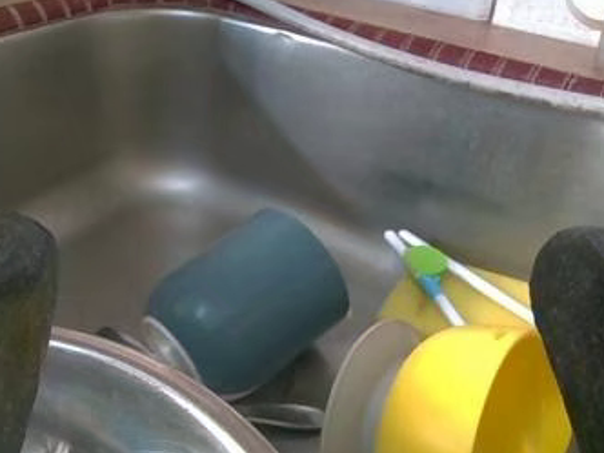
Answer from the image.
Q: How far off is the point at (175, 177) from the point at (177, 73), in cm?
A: About 7.8cm
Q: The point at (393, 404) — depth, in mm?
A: About 294mm
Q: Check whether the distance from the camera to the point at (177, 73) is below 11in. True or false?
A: False
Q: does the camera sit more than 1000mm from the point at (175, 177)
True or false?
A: False
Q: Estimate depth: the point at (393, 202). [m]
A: About 0.485m
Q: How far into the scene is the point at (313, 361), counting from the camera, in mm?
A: About 419mm
